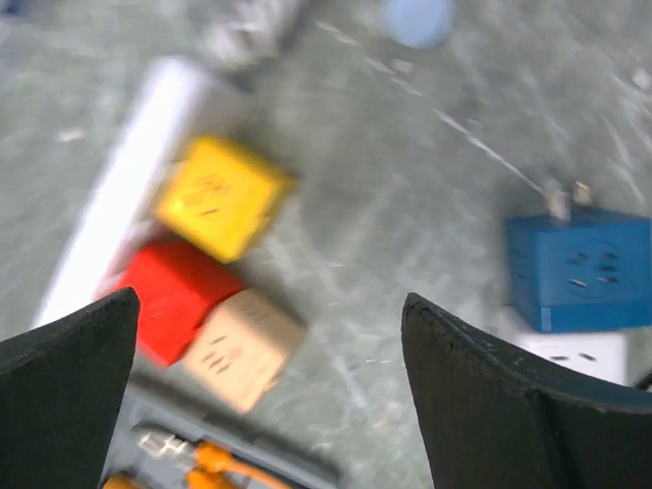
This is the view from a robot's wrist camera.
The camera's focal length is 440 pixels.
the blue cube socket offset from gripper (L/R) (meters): right by 0.161
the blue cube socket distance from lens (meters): 0.233
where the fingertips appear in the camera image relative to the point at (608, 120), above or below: below
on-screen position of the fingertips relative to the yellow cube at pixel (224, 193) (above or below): below
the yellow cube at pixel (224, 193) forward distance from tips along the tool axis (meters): 0.114
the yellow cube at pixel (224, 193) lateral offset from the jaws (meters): left by 0.034
